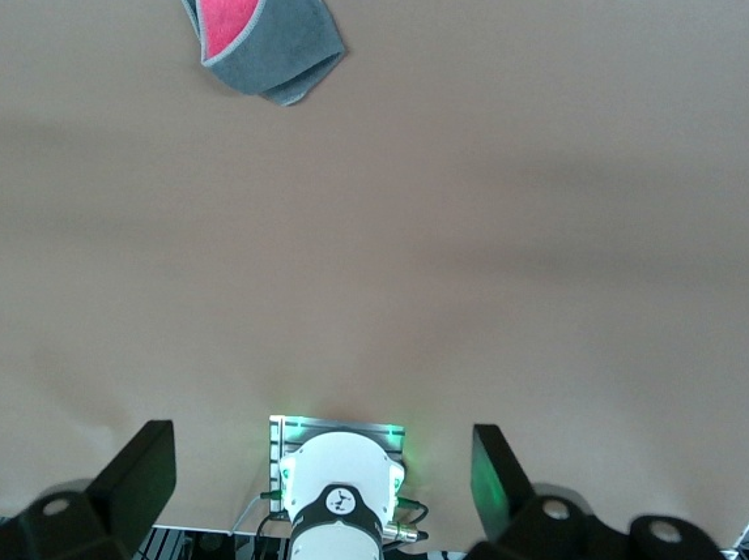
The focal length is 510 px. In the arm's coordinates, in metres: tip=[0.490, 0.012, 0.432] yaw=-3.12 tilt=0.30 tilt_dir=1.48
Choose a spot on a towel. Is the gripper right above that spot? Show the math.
Towel: at (267, 30)
Where the gripper would land: (360, 148)
Error right in the picture ≈ -0.084 m
Error up in the picture ≈ 0.122 m
Picture right, in the arm's axes = (cos(yaw), sin(yaw)) = (cos(-3.12), sin(-3.12)) = (-1.000, -0.022)
Picture up, in the arm's axes = (-sin(yaw), cos(yaw)) = (0.022, -1.000)
Move = error right · picture right + error up · picture up = -0.084 · (-1.000, -0.022) + 0.122 · (0.022, -1.000) = (0.087, -0.120) m
Goal = tip + move = (0.490, 0.012) + (0.087, -0.120) = (0.577, -0.108) m
Length of the move = √(0.087² + (-0.120)²) = 0.148 m
Lined up (within 0.02 m)? 0.148 ≥ 0.02, so no
